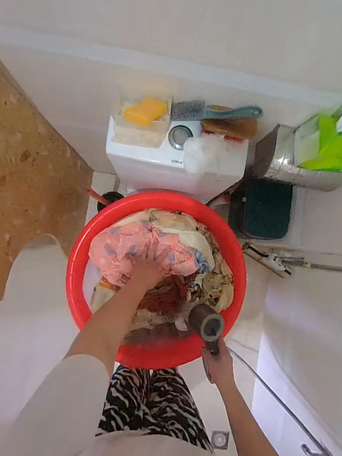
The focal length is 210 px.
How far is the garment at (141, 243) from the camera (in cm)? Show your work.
Opposite edges: (94, 264), (191, 249)
Physical span parallel to the image plane ~ 30.5 cm
Span in pixels = sqrt((191 - 94)**2 + (264 - 249)**2) = 98 px
Distance from the camera = focal length * physical span / span in pixels = 210 * 30.5 / 98 = 65.4 cm
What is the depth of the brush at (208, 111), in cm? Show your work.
Opposite edges: (170, 110), (262, 110)
Physical span parallel to the image plane ~ 20.4 cm
Span in pixels = 262 - 170 = 92 px
Distance from the camera = focal length * physical span / span in pixels = 210 * 20.4 / 92 = 46.6 cm
